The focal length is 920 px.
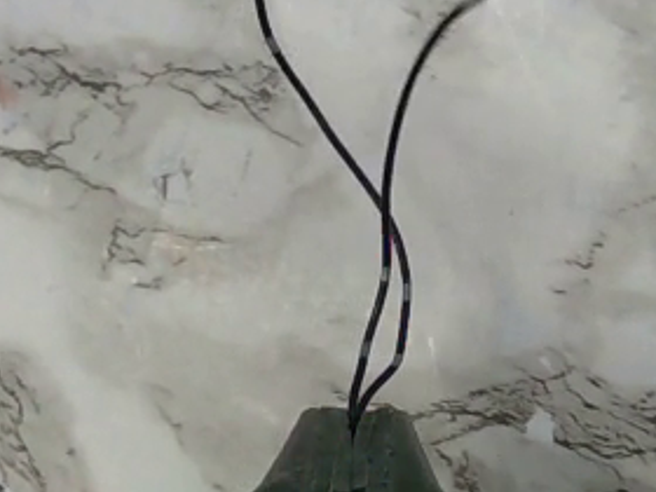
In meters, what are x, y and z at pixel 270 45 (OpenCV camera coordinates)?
(-0.012, -0.041, 0.196)

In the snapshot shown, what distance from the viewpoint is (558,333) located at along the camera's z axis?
0.582ft

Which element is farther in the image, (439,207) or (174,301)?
(174,301)

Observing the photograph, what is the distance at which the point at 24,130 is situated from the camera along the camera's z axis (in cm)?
21.9

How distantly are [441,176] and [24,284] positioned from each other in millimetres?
104

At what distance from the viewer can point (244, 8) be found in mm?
198

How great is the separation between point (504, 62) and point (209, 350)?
88 mm

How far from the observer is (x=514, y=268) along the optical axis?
0.180 metres

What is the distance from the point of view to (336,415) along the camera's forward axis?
138mm

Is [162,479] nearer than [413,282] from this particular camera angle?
No

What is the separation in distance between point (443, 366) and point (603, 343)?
3.2 cm

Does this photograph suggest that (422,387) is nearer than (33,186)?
Yes

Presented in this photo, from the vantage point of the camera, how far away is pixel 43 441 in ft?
0.730

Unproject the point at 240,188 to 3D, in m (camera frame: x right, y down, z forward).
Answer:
(-0.018, -0.012, 0.200)

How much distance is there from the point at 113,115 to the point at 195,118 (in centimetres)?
2.0

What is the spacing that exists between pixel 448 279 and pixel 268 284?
0.040 m

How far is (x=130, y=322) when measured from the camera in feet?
0.695

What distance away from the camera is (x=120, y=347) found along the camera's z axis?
0.213m

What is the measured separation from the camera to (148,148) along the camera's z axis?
20.8 centimetres

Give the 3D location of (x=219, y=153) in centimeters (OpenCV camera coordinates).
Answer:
(-2.3, -2.0, 20.2)

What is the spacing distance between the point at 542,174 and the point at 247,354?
0.074 m
